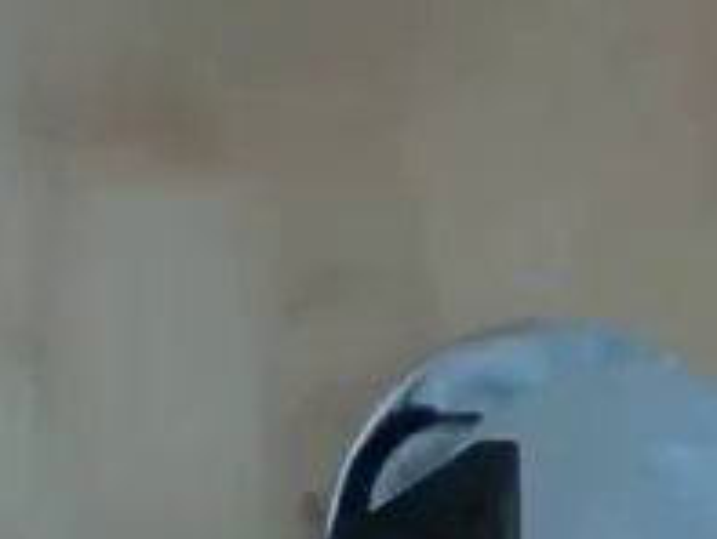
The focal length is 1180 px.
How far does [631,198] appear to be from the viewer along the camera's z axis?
272 mm

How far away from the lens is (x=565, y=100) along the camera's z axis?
0.276m

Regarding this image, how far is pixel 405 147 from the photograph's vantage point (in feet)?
0.909

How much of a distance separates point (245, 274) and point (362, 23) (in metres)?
0.064

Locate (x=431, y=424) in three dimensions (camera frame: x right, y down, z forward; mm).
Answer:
(16, 31, 243)

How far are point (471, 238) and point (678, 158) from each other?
5.3 cm

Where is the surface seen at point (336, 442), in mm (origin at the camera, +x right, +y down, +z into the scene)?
(-3, 38, 268)

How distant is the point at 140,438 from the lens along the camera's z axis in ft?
0.889

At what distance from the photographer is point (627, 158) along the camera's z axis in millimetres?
273

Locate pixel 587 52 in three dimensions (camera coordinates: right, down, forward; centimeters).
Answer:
(5.5, -5.2, 27.8)

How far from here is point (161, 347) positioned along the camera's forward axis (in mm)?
273

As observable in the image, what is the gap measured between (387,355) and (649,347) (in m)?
0.059

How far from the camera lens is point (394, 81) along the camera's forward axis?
27.9cm

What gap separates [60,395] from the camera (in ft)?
0.896

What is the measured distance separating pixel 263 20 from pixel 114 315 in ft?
0.243

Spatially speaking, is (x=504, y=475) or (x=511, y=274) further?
(x=511, y=274)

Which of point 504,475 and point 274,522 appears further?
point 274,522

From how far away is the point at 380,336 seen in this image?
27.1 cm

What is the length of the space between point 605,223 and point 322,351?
0.071 m
